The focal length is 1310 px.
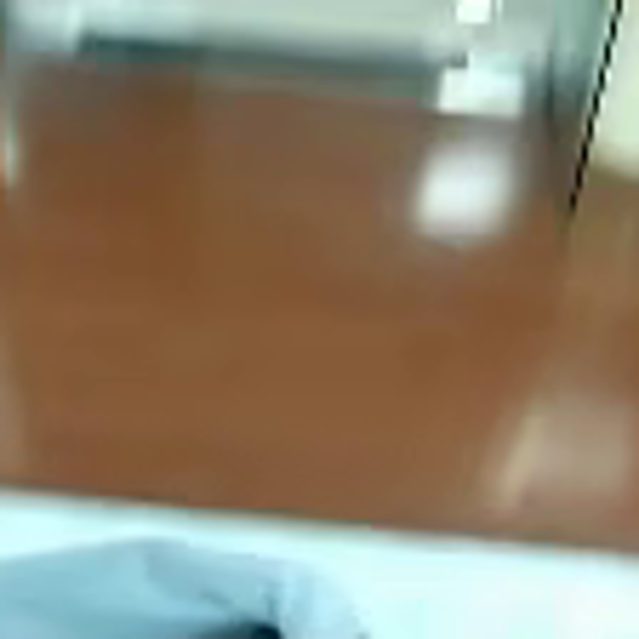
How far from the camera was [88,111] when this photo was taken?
4.492ft

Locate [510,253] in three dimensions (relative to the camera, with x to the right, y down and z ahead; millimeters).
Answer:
(177, -60, 1223)

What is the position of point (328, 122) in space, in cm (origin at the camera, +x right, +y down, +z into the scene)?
(0.9, -20.6, 138.7)

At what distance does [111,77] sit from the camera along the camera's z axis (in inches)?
56.21

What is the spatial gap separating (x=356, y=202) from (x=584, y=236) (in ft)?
0.721

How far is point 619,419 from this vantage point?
1.045m

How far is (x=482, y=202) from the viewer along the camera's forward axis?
129.0cm

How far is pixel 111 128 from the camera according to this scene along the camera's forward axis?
52.94 inches

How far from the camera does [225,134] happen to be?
1.354 meters

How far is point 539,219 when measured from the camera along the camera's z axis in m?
1.276

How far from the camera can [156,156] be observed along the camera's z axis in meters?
1.308

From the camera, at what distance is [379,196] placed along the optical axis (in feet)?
4.202

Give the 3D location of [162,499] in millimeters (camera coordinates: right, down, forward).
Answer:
(-113, 129, 932)
